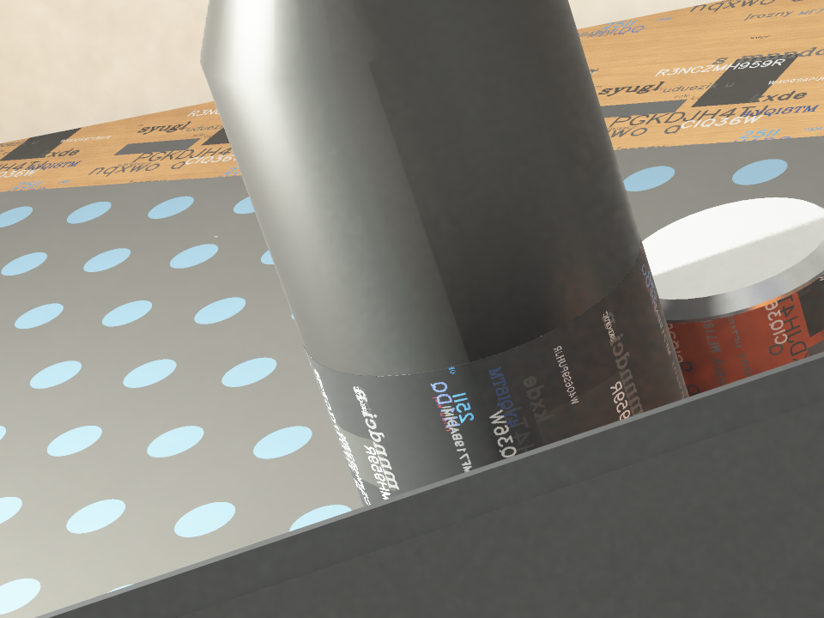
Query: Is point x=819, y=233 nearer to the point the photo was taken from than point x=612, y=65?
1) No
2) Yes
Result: 2) Yes
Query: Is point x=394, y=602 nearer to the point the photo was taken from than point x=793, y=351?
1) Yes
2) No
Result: 1) Yes
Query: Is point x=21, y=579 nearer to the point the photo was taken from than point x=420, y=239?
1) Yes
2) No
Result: 2) No
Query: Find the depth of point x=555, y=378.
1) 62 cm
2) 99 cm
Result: 1) 62 cm
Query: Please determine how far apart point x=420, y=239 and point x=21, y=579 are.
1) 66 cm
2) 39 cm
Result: 2) 39 cm
